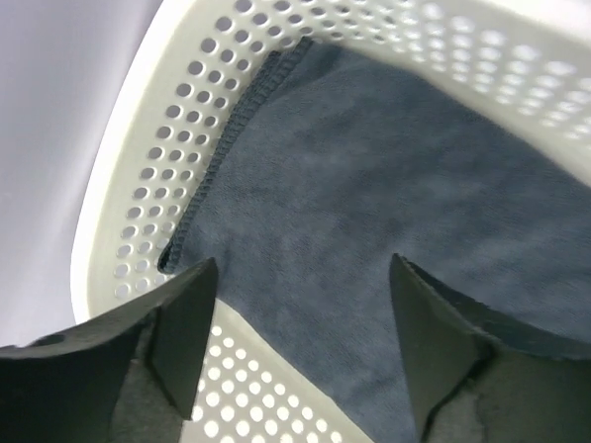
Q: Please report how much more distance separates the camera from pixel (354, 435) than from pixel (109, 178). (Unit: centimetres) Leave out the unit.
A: 4.2
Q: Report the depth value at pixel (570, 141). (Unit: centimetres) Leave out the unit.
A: 15.9
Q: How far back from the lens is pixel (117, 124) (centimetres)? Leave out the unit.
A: 17.2
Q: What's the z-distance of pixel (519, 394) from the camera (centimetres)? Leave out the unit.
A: 5.9
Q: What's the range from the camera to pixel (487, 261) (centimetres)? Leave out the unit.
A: 18.1
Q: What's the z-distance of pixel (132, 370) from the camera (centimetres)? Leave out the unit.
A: 7.9
